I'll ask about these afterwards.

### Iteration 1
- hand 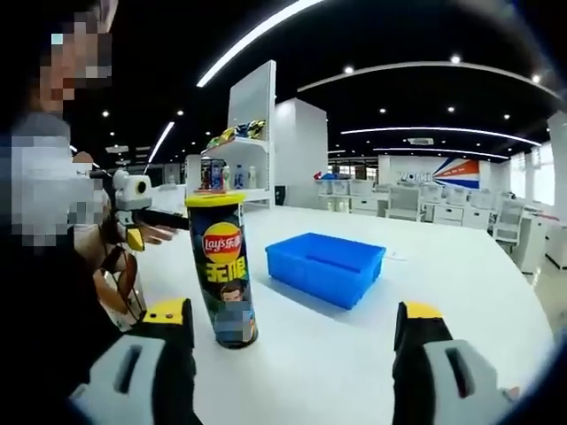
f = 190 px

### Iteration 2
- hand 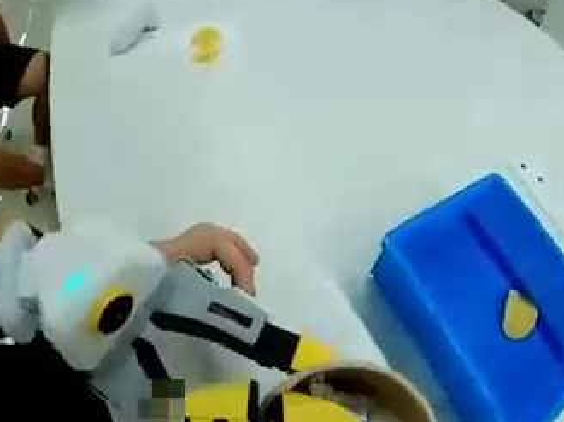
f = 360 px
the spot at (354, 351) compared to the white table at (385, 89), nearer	The spot at (354, 351).
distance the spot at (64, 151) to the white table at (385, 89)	486 mm.
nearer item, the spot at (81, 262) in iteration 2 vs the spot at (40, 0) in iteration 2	The spot at (81, 262) in iteration 2.
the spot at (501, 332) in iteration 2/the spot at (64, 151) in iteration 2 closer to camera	The spot at (501, 332) in iteration 2.
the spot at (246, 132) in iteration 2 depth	457 mm.
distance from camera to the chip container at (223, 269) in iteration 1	179 mm.
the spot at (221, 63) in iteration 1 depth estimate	1639 mm.
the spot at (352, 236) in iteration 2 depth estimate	377 mm.
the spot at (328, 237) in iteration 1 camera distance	487 mm.
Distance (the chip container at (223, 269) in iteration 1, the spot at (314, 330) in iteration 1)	178 mm.
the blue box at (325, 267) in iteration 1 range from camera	309 mm.
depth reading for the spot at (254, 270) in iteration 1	455 mm.
